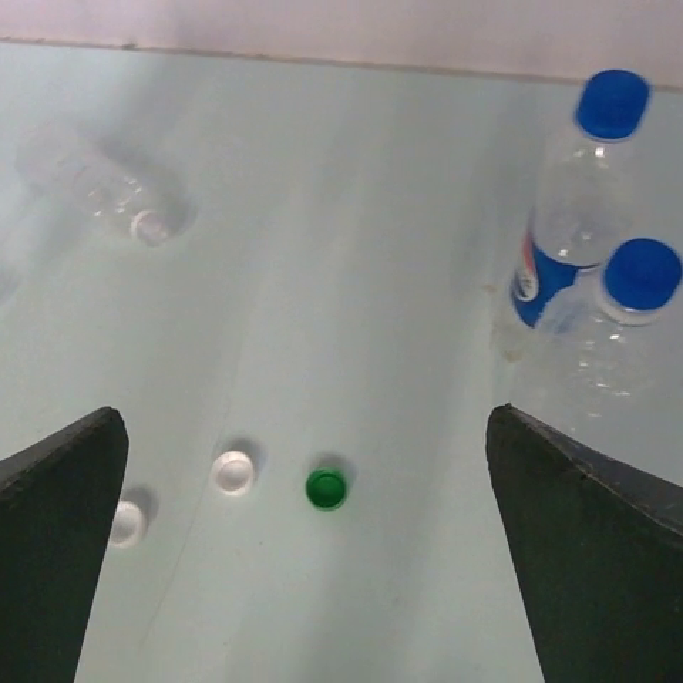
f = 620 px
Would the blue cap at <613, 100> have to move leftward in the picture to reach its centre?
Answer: Yes.
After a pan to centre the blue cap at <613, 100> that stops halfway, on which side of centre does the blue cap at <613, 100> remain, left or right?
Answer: Right.
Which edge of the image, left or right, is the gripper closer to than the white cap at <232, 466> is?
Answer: Right.
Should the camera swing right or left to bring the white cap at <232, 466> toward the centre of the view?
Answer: Left.
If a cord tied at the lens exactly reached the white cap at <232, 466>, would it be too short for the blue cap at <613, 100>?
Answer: No.
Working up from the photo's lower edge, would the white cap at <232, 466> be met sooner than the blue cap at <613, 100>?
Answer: Yes.
